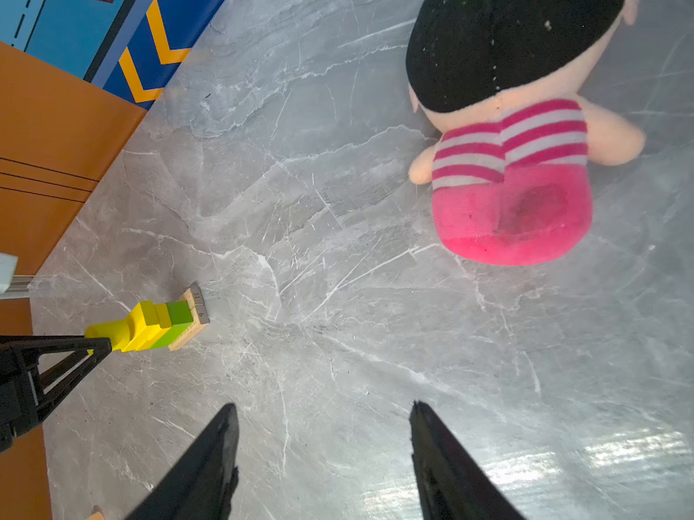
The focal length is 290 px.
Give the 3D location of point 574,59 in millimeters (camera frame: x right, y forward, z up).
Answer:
(116, 157, 97)

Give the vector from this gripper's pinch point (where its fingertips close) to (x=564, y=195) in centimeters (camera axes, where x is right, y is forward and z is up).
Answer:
(11.8, 6.2, 7.9)

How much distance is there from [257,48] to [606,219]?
0.383m

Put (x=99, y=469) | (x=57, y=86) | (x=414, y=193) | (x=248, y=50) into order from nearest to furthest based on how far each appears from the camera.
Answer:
(x=414, y=193) < (x=248, y=50) < (x=57, y=86) < (x=99, y=469)

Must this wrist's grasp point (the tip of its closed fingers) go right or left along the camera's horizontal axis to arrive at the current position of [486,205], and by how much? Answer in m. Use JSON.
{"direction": "right", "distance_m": 0.086}

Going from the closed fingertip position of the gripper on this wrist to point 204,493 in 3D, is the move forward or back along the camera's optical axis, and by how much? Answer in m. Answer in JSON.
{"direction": "back", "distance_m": 0.027}

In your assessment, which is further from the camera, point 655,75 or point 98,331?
point 98,331

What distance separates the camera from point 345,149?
0.288m

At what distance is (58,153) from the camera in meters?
0.482

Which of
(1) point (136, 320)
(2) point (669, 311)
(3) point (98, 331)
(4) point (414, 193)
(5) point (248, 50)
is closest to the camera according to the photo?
(2) point (669, 311)

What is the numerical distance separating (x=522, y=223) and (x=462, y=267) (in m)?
0.079

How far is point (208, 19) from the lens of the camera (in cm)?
41.0

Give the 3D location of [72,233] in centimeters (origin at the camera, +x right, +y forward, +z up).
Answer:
(-58.2, 57.3, 5.3)

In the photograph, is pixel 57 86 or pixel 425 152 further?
pixel 57 86

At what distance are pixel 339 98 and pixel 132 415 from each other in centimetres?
52.8

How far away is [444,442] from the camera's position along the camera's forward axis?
0.254ft

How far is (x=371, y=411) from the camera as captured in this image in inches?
10.54

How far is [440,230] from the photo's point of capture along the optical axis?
205 mm

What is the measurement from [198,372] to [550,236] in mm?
400

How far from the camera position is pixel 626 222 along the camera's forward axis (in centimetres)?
19.7

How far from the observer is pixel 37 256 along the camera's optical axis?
0.659 metres

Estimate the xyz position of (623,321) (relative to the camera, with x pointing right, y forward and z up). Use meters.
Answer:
(0.171, 0.196, -0.035)

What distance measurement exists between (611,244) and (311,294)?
0.232m

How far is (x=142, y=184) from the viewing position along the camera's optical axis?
0.454m

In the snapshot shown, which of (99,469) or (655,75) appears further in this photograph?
(99,469)

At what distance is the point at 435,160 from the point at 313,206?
138mm

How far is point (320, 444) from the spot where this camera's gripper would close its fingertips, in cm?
22.9
